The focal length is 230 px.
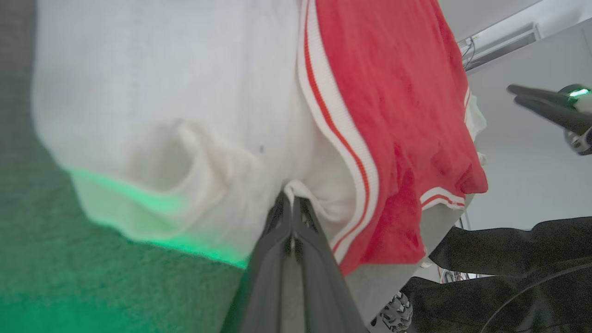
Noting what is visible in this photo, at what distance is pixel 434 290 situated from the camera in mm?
491

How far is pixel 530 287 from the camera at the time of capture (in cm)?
39.2

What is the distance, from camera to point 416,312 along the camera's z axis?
47.8 cm
